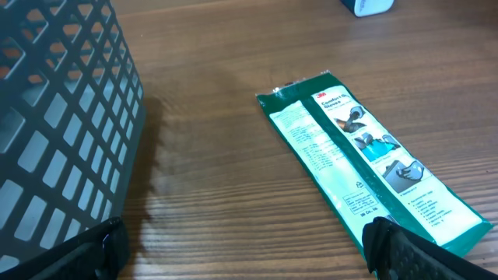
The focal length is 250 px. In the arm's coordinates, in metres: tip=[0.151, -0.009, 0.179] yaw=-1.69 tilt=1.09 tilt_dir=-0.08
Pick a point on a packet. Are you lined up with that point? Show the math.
Packet: pixel (374, 182)
Where the gripper would land if lowered vertically: below the image
Gap right in the image ≈ 0.134 m
Gap up in the image ≈ 0.106 m
Image right, in the arm's axes = (cos(yaw), sin(yaw)) = (cos(-1.69), sin(-1.69)) = (-0.119, -0.993)
Image up, in the arm's axes = (-sin(yaw), cos(yaw)) = (0.993, -0.119)
Move = gap right × image right + gap up × image up = 0.134 × (-0.119, -0.993) + 0.106 × (0.993, -0.119) = (0.089, -0.146) m
New position = tip + move = (0.151, -0.009) + (0.089, -0.146) = (0.240, -0.155) m
Distance to move = √(0.089² + (-0.146)²) = 0.171 m
Lined up (within 0.02 m)? 0.171 ≥ 0.02, so no
